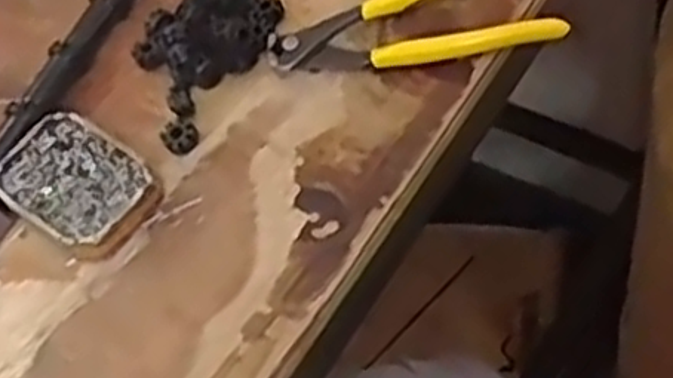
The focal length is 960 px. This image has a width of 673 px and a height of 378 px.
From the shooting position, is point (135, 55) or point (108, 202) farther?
point (135, 55)

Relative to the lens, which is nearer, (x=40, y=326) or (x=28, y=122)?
(x=40, y=326)

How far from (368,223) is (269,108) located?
96 mm

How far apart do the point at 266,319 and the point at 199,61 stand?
15.9cm

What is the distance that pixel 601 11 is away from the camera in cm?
94.9

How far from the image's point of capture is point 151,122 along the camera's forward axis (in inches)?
21.79

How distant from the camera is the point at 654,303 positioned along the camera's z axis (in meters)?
0.81

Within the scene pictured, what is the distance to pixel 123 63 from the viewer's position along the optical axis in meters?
0.58

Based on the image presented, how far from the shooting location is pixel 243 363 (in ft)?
1.52

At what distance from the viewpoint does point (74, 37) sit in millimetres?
573

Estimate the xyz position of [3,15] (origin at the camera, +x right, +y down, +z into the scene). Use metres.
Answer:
(-0.213, -0.111, 0.625)

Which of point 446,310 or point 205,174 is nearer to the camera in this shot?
point 205,174

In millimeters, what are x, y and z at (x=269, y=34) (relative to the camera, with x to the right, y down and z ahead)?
(-38, -88, 548)

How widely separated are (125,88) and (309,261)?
171mm

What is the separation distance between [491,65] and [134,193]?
203 mm

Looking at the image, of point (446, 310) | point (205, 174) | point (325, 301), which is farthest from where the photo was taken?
point (446, 310)

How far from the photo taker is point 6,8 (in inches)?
24.77

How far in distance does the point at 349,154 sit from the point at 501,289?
2.409 ft

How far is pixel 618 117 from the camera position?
3.455ft

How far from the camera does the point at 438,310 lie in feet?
3.93

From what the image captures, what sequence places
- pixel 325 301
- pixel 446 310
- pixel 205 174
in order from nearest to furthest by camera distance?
1. pixel 325 301
2. pixel 205 174
3. pixel 446 310

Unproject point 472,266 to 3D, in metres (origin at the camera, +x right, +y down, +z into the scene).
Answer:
(0.171, 0.097, 1.211)

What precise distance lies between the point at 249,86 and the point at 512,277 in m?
0.73
